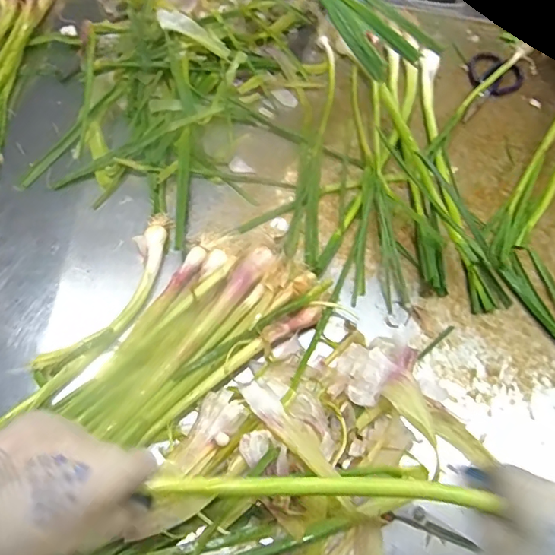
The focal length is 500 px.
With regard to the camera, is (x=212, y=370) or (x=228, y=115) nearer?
(x=212, y=370)

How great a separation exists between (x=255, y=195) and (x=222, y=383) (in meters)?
0.301

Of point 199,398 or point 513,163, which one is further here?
point 513,163

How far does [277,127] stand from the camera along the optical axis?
0.817 m

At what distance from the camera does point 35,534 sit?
28.4 centimetres

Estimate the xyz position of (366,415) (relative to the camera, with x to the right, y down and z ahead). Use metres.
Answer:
(0.105, 0.162, 0.583)

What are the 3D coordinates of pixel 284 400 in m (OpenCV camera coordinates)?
(0.008, 0.140, 0.569)

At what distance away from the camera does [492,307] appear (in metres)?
0.687

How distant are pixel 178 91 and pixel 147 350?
0.427 metres

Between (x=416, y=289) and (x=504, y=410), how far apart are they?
0.190 meters

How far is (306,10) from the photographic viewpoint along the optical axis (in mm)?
958

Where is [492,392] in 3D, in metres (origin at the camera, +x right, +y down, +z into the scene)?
(0.274, 0.147, 0.633)

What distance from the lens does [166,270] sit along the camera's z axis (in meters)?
0.691

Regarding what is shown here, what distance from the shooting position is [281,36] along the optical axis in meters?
0.890

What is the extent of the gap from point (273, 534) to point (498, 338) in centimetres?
38.6

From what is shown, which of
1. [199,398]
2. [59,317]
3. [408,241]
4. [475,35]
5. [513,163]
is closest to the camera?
[199,398]

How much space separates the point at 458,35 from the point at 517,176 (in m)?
0.335

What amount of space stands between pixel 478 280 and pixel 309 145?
327 mm

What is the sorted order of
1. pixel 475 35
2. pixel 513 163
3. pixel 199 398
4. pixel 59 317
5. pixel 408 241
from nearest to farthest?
pixel 199 398, pixel 59 317, pixel 408 241, pixel 513 163, pixel 475 35

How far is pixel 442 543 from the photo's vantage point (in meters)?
0.545

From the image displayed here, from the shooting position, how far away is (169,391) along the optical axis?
56.7 centimetres

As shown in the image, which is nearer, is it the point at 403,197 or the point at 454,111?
the point at 403,197

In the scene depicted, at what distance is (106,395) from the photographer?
568 mm
